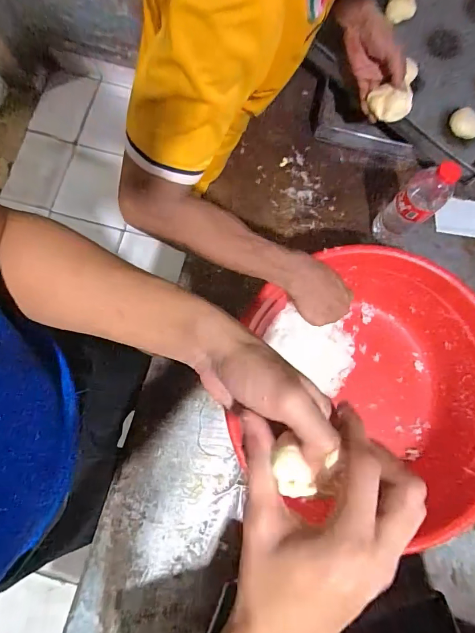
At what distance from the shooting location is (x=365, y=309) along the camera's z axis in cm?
73.4

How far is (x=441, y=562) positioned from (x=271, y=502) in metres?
0.624

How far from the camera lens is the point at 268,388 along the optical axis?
0.259 meters

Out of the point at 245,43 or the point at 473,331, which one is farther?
the point at 473,331

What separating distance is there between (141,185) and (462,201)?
2.162ft

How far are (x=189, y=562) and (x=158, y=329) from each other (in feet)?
1.745

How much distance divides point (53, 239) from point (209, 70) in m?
0.204

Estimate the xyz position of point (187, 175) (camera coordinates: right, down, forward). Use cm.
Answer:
(-5.7, -16.4, 45.3)

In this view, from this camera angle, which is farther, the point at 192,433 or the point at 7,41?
the point at 7,41

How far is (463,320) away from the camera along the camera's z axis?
630 mm

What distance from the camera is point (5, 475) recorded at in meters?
0.320

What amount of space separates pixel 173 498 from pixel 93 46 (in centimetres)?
167.9

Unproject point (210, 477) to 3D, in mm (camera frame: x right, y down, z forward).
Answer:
(-45, 272, 690)

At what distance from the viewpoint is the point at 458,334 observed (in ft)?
2.141

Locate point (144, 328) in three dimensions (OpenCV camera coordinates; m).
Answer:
(-0.075, 0.009, 0.321)

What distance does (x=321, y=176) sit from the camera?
0.789 meters

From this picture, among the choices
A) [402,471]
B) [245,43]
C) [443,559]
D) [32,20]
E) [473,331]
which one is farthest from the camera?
[32,20]

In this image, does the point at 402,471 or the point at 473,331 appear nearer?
the point at 402,471

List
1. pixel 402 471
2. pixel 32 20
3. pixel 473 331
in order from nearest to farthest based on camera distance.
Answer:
1. pixel 402 471
2. pixel 473 331
3. pixel 32 20

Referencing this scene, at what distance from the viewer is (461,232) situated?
775 mm

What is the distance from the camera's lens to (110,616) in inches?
25.97

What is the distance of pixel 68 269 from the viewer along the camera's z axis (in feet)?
1.069

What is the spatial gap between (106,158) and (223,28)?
1.504 metres
